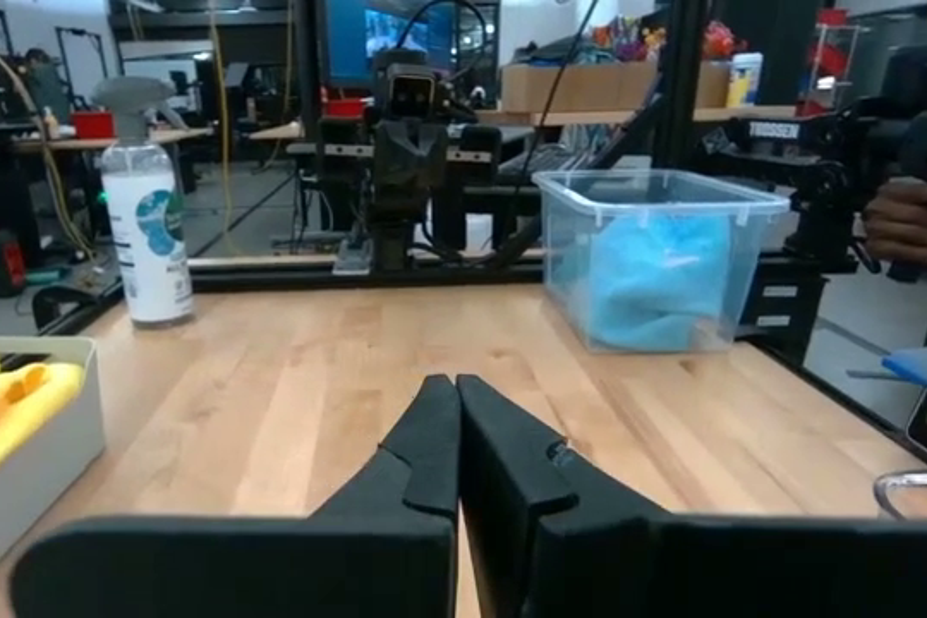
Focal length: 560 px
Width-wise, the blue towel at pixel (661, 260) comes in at 0.127m.
